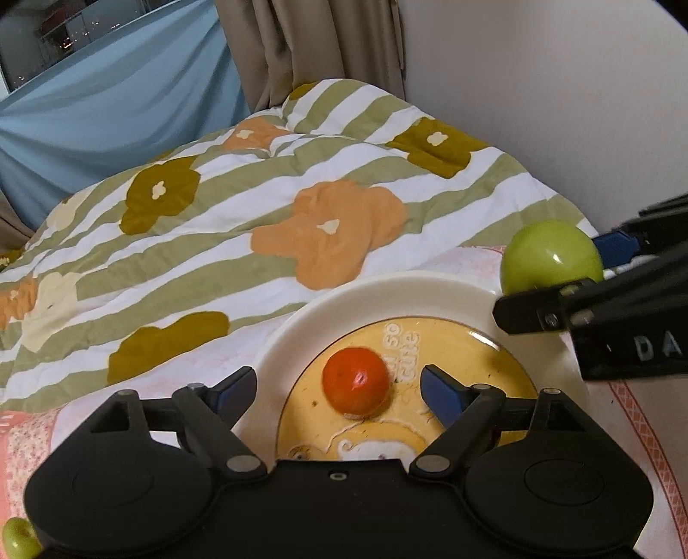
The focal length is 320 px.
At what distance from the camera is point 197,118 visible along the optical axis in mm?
1039

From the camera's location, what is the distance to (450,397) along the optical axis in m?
0.12

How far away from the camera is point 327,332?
0.660ft

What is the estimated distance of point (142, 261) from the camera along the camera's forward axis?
0.56 meters

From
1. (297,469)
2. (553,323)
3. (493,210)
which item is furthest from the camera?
(493,210)

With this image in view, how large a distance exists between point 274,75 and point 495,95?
685 millimetres

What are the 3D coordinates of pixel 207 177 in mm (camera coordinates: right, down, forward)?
(-290, -267, 628)

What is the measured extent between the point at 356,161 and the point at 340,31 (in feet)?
2.30

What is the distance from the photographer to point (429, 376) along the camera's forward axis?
13.7 centimetres

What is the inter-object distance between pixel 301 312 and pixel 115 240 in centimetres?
69.8

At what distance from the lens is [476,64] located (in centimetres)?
70.8

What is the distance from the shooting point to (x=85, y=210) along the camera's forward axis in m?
0.72

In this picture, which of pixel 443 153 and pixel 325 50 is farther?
pixel 325 50

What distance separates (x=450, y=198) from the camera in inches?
21.69

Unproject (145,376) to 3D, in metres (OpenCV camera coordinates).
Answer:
(-0.167, 0.066, 0.235)

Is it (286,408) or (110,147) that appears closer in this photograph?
(286,408)

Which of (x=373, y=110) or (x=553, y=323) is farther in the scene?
(x=373, y=110)

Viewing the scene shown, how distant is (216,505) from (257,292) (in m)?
0.45

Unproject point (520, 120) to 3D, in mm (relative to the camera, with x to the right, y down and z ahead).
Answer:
(505, -502, 692)

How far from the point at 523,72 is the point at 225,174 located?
79.7 centimetres

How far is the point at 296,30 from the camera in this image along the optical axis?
0.72 meters

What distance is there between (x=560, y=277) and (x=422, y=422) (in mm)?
110

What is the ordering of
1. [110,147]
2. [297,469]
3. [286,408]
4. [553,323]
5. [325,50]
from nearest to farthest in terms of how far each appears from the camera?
[297,469]
[553,323]
[286,408]
[325,50]
[110,147]
